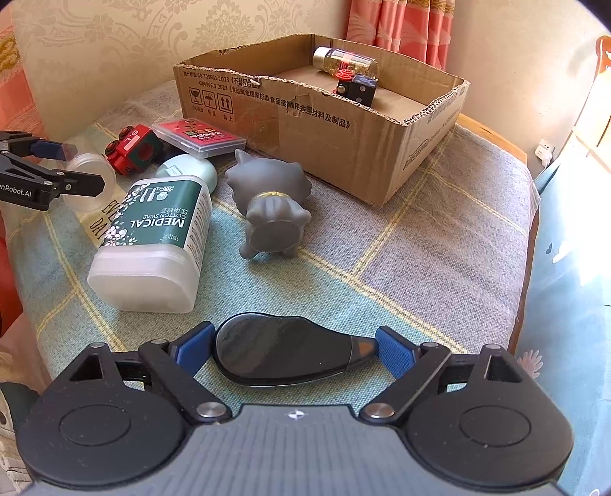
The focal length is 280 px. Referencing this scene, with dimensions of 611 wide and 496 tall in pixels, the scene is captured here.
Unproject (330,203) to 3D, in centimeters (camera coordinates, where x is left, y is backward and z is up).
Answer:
(-2.7, -21.8, 4.6)

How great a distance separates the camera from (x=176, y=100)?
1.074 ft

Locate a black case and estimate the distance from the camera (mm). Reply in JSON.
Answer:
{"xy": [282, 349], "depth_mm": 122}

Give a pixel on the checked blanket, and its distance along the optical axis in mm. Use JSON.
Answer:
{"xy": [401, 267], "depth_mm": 185}

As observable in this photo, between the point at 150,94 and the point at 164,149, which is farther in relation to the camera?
the point at 150,94

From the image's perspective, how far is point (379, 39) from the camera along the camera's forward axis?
0.65 meters

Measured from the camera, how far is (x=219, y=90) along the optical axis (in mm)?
218

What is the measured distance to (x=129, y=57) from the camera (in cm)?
30.8

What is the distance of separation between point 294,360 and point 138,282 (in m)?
0.09

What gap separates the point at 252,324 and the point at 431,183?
0.693 ft

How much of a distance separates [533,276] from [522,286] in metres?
0.72

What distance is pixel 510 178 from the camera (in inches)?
10.28

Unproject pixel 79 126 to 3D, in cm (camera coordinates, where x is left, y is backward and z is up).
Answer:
(33.8, -31.1, 21.3)

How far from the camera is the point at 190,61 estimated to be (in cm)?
24.1

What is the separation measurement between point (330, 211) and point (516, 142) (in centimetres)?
140.5

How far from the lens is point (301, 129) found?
197mm

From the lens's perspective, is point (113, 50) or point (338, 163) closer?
point (338, 163)

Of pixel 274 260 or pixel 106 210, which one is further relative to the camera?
pixel 106 210

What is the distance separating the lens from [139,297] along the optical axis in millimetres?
142
